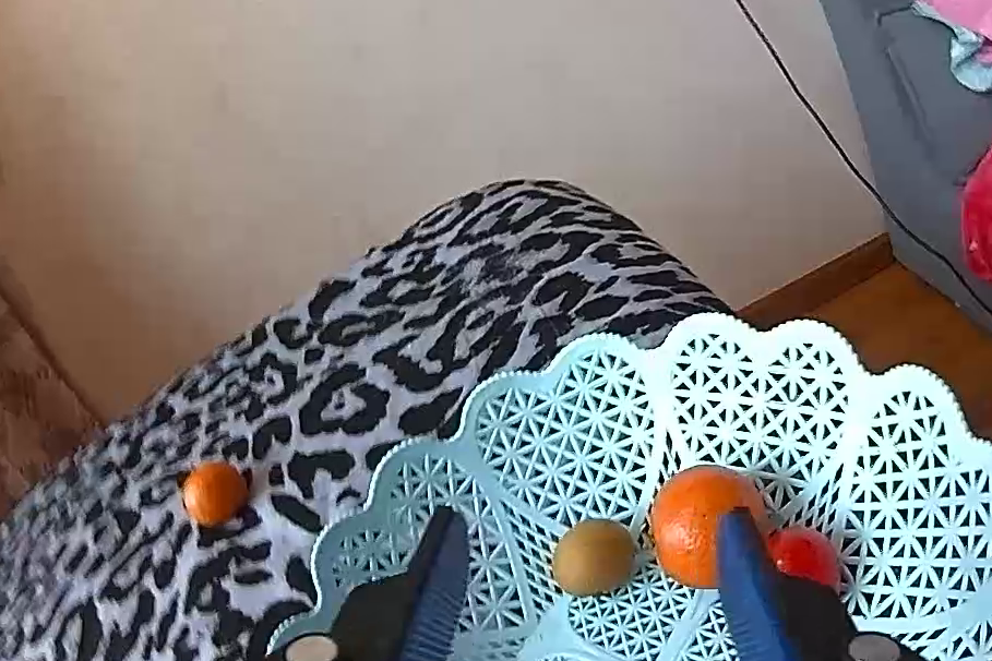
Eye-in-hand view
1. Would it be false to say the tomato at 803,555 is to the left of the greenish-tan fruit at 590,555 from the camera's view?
yes
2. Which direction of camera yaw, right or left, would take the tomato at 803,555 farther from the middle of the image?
left
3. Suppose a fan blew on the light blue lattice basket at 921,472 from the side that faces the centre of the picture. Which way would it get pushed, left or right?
right
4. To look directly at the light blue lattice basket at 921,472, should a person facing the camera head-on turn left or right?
left
